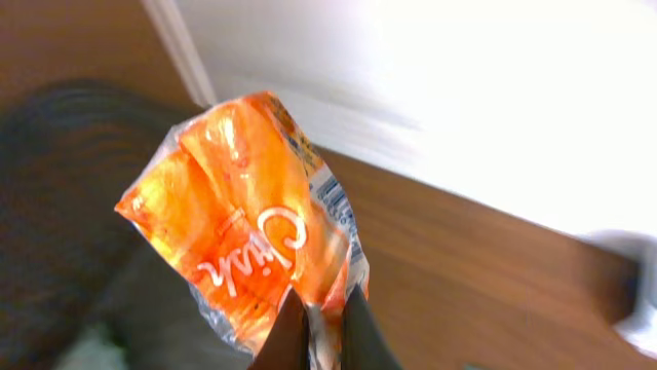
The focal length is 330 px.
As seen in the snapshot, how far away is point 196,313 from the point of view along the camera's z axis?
0.441 metres

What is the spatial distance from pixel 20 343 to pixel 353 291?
0.458 meters

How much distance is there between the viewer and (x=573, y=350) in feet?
1.512

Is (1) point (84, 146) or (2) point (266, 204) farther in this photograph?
(1) point (84, 146)

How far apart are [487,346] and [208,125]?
0.514 m

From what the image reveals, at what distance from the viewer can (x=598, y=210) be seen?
0.487 metres

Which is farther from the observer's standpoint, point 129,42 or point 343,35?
point 129,42

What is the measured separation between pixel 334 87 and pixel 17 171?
0.389m

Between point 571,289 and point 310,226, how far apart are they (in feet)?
1.923

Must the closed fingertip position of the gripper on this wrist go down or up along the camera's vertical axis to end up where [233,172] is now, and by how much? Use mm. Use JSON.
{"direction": "up", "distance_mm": 37}

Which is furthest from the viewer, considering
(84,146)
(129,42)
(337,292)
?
(129,42)

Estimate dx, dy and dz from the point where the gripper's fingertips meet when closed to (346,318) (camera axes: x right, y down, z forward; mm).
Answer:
(5, -3, -19)

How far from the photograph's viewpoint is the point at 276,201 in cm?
8.2

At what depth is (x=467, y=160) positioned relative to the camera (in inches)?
20.57

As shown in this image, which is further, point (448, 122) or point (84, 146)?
point (448, 122)

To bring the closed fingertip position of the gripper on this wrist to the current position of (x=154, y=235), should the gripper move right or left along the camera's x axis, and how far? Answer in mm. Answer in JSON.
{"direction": "left", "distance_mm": 44}

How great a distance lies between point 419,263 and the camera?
525 millimetres

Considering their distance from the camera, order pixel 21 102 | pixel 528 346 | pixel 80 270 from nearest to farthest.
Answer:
pixel 21 102, pixel 80 270, pixel 528 346

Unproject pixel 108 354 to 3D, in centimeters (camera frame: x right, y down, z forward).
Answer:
(-25.6, 19.4, 38.0)

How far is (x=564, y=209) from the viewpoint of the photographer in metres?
0.515

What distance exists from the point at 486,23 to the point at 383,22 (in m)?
0.116

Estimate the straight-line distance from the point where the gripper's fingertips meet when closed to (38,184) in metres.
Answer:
0.367

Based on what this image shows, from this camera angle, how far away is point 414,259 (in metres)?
0.529

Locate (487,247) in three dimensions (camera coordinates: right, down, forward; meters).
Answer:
(0.256, 0.100, 0.542)

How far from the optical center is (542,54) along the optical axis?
0.356 m

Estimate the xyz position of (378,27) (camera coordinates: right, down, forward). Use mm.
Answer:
(59, -196, 411)

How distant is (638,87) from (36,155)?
603 mm
